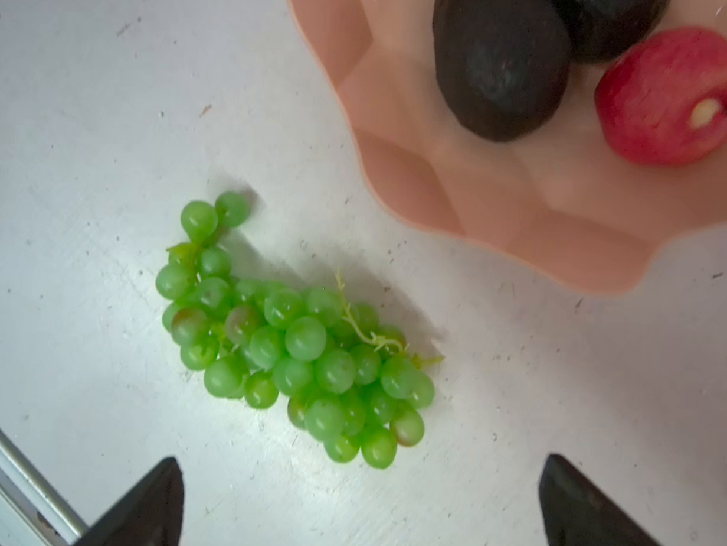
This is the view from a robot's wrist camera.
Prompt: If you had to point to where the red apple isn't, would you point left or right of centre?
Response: left

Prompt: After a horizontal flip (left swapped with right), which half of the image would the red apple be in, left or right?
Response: left

